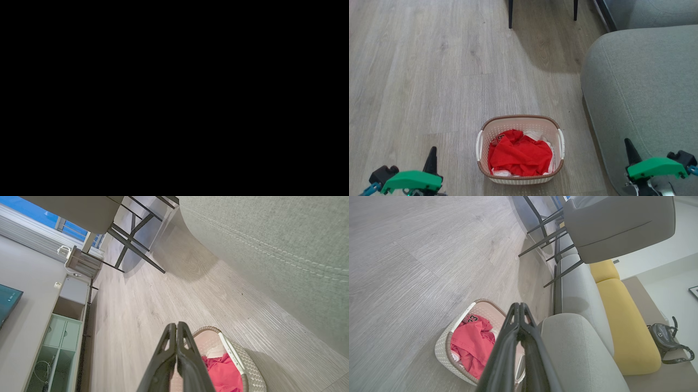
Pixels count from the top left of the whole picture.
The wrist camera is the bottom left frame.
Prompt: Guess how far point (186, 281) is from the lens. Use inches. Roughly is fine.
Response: Looks like 34 in.

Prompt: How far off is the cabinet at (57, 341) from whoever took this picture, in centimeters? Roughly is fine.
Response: 160 cm, roughly.

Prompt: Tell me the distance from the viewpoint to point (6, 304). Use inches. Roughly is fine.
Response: I'd say 71 in.

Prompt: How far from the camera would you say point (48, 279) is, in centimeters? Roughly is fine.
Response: That's 266 cm.

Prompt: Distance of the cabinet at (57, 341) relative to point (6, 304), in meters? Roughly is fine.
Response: Estimated: 0.82 m.

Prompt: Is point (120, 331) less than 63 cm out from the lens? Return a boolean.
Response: false

